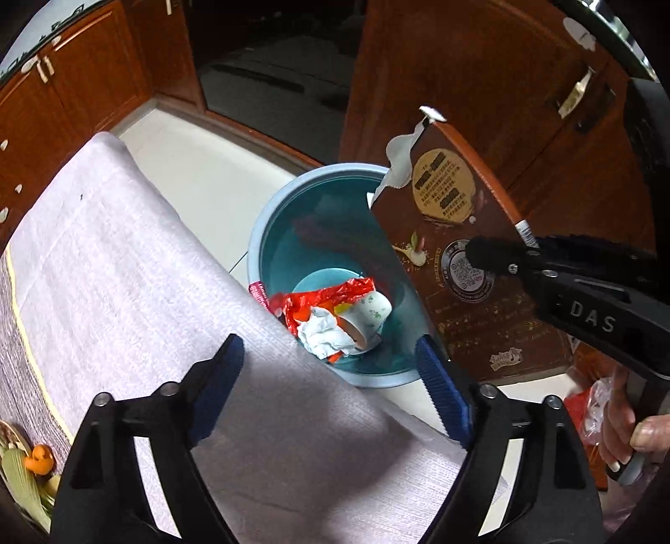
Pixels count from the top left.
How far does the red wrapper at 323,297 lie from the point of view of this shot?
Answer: 451 mm from the camera.
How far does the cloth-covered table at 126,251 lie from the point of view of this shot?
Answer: 157 mm from the camera.
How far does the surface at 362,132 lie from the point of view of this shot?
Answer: 513 mm from the camera.
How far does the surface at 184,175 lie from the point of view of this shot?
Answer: 790 mm from the camera.
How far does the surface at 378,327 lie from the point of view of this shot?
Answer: 424 mm from the camera.
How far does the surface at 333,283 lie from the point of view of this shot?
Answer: 483 mm from the camera.
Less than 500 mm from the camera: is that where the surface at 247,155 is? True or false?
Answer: false
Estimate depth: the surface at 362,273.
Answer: It's 486 mm away.
